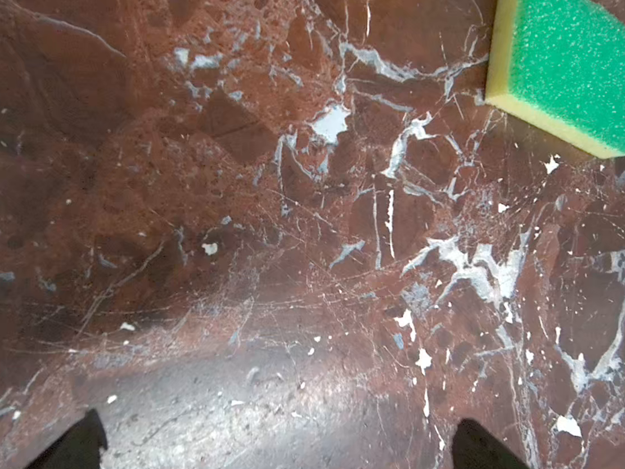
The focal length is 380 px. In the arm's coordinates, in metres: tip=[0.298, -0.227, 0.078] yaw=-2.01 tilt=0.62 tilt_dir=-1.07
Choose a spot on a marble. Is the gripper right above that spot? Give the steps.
Marble: at (136, 170)
Where the gripper would land: (211, 359)
Gap right in the picture ≈ -0.030 m
Gap up in the picture ≈ 0.072 m
Picture right, in the arm's axes = (cos(yaw), sin(yaw)) = (cos(-2.01), sin(-2.01)) = (-0.425, -0.905)
Picture up, in the arm's axes = (-sin(yaw), cos(yaw)) = (0.905, -0.425)
Move = gap right × picture right + gap up × picture up = -0.030 × (-0.425, -0.905) + 0.072 × (0.905, -0.425) = (0.078, -0.003) m
Target = tip + move = (0.298, -0.227) + (0.078, -0.003) = (0.376, -0.230) m
Distance to move = √(0.078² + (-0.003)²) = 0.078 m
Lined up (within 0.02 m)? 0.078 ≥ 0.02, so no
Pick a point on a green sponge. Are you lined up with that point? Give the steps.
Green sponge: at (571, 62)
Where the gripper would land: (211, 359)
Gap right in the picture ≈ 0.196 m
Gap up in the picture ≈ 0.137 m
Picture right, in the arm's axes = (cos(yaw), sin(yaw)) = (cos(-2.01), sin(-2.01)) = (-0.425, -0.905)
Picture up, in the arm's axes = (-sin(yaw), cos(yaw)) = (0.905, -0.425)
Move = gap right × picture right + gap up × picture up = 0.196 × (-0.425, -0.905) + 0.137 × (0.905, -0.425) = (0.041, -0.236) m
Target = tip + move = (0.298, -0.227) + (0.041, -0.236) = (0.339, -0.463) m
Distance to move = √(0.041² + (-0.236)²) = 0.240 m
Lined up (within 0.02 m)? 0.240 ≥ 0.02, so no
